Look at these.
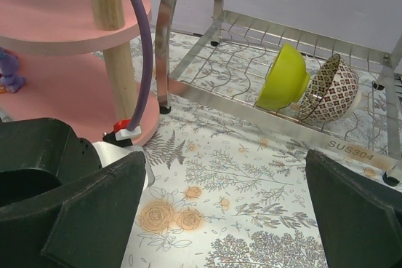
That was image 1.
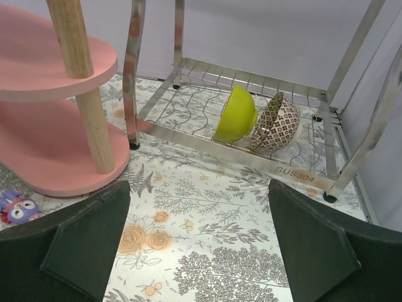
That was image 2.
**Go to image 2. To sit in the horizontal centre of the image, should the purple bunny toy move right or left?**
Right.

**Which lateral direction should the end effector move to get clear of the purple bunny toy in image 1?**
Right.

